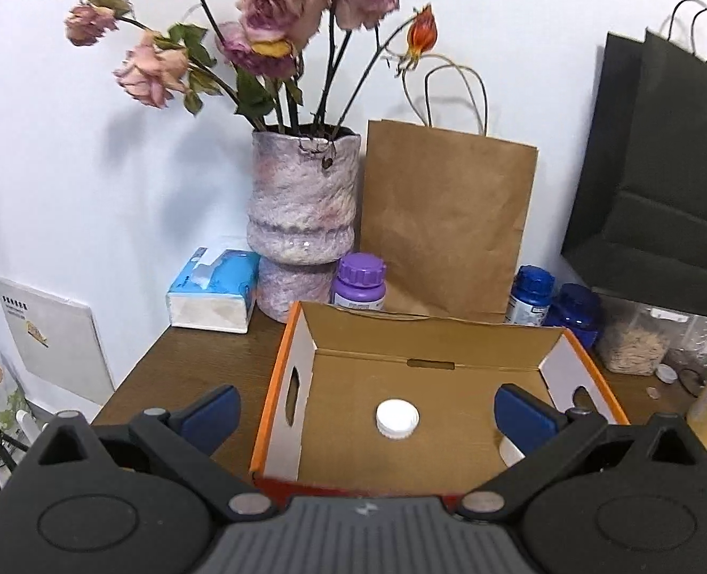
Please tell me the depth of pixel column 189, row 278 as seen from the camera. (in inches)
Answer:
19 inches
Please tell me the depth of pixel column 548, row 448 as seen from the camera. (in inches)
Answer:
3 inches
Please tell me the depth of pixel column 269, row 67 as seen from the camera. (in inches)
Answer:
12 inches
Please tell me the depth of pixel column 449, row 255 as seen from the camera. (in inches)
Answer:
18 inches
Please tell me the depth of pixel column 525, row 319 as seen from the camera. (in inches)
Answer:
20 inches
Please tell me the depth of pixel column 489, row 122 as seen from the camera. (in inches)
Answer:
18 inches
